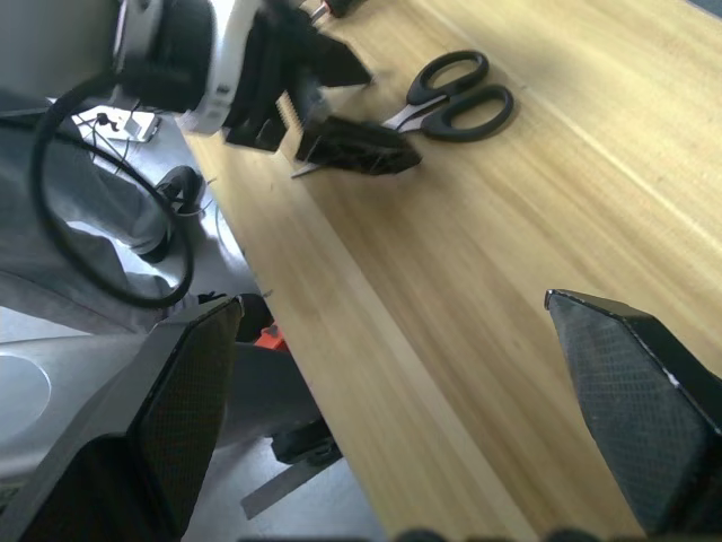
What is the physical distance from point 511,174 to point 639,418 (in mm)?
174

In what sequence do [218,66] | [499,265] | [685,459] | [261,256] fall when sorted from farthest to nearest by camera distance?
[261,256] > [499,265] > [218,66] > [685,459]

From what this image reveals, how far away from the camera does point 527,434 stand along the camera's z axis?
181 millimetres

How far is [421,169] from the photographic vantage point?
245 mm

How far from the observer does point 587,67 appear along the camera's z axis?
0.236 metres

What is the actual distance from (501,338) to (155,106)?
7.01 inches

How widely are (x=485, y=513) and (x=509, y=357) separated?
0.064 m

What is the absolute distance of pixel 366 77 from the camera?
0.275m

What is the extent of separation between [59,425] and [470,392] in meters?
0.257

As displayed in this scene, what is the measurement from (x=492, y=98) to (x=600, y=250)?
106 millimetres

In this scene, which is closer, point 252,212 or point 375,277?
point 375,277

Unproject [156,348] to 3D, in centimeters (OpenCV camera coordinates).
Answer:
(-3.4, 1.3, 7.5)

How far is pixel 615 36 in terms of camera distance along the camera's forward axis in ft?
0.782

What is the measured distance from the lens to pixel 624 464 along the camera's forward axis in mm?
76

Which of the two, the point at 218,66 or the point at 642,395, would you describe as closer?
the point at 642,395

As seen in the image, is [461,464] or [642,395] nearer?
[642,395]

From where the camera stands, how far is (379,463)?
0.638 ft

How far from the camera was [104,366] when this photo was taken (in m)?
0.323

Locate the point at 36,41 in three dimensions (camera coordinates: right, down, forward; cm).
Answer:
(-10.8, -7.8, 14.8)

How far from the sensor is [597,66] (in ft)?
0.770

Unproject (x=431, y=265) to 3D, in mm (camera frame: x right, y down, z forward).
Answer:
(38, -3, 221)

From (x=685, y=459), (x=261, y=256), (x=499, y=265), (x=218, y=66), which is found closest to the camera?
(x=685, y=459)

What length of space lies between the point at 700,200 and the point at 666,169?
2.0 centimetres
